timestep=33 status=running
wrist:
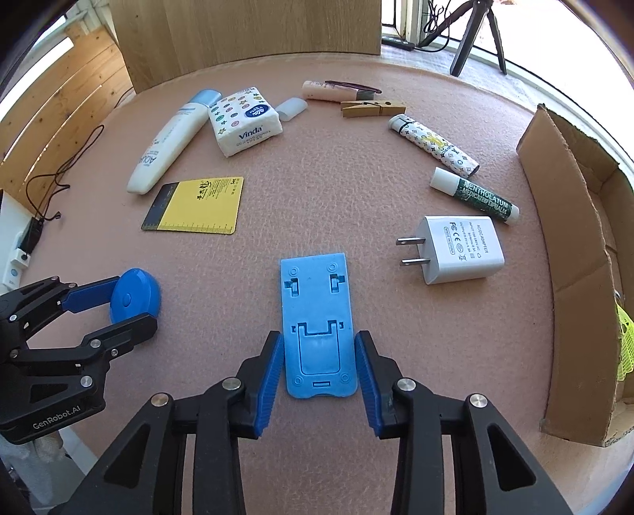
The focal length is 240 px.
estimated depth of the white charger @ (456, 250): 0.114 m
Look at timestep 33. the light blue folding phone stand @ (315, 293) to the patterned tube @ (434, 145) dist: 0.147 m
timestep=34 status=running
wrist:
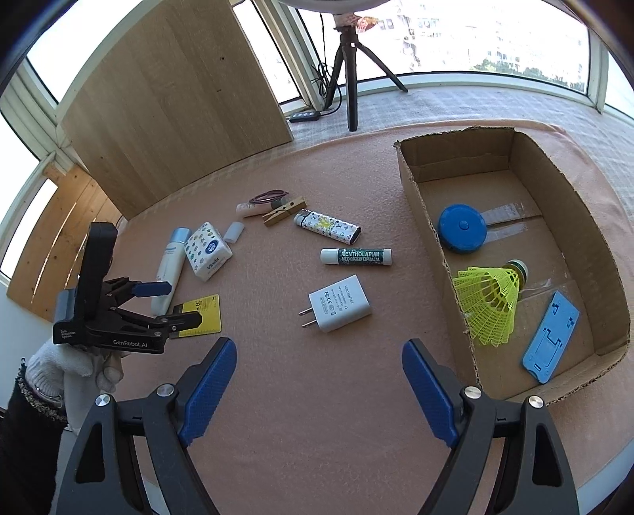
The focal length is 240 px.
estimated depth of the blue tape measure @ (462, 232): 0.196 m
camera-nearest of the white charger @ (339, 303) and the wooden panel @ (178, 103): The white charger
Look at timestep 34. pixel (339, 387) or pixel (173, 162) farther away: Pixel (173, 162)
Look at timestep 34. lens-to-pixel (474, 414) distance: 0.057 m
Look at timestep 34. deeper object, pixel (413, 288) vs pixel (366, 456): Pixel (413, 288)
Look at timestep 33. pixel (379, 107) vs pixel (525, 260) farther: Pixel (379, 107)
